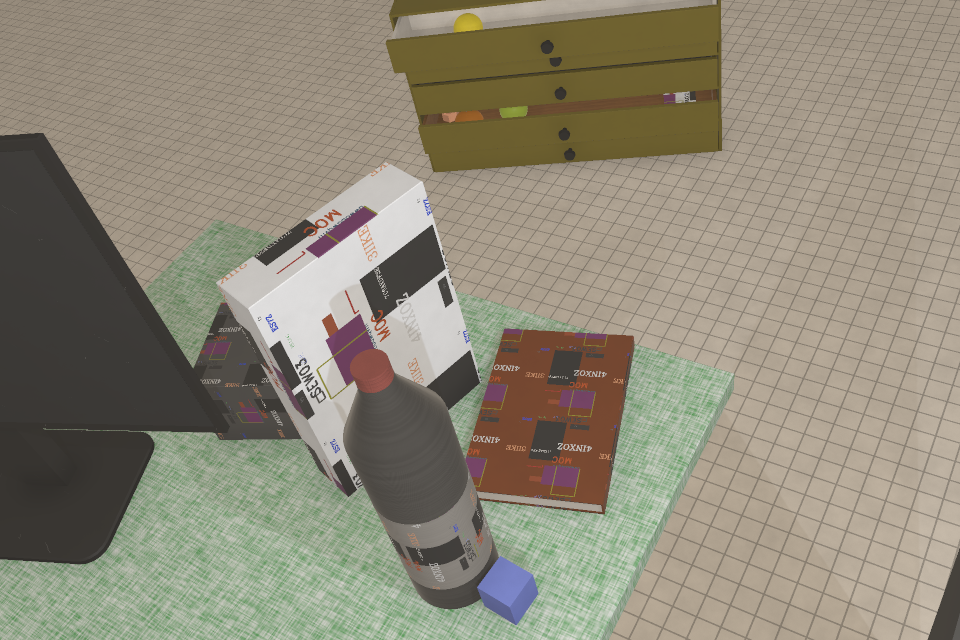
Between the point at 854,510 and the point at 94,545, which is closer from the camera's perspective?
the point at 94,545

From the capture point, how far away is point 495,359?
3.529 ft

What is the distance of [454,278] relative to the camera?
7.048 ft

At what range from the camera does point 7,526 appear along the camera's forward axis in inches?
41.53

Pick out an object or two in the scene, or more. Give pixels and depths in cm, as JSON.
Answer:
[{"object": "cube", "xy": [508, 590], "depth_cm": 85.7}, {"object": "box", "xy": [351, 307], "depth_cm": 87.9}]

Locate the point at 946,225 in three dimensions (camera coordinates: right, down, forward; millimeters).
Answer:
(976, -198, 1974)

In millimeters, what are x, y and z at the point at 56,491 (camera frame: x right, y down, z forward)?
(-483, 196, 1076)

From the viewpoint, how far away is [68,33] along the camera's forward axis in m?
3.411

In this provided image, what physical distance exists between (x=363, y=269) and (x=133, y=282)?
0.201 metres

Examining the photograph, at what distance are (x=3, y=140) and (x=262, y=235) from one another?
66.9 centimetres

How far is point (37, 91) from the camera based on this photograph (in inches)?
124.07

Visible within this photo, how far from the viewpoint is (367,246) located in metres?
0.858

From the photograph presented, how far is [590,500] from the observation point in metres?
0.927

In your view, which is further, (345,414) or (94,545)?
(94,545)

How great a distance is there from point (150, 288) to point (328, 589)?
0.575 meters

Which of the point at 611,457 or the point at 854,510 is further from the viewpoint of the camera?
the point at 854,510

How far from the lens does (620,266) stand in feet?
6.803

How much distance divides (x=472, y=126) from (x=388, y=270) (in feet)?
4.673
